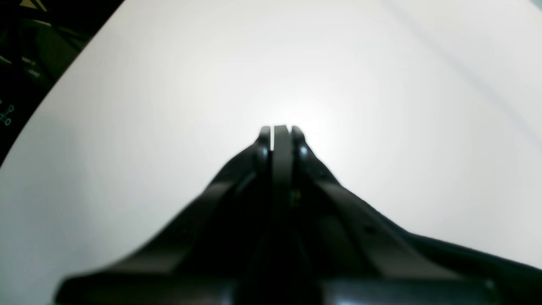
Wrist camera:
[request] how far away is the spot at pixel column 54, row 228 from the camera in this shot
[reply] 184 millimeters
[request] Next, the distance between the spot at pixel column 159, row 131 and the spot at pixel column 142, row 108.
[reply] 33 millimeters
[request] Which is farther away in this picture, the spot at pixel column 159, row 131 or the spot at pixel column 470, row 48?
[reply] the spot at pixel column 470, row 48
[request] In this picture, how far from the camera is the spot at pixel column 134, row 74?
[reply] 243 millimeters
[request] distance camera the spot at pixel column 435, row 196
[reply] 202 millimeters
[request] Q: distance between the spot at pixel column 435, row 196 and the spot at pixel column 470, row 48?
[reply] 197 millimeters
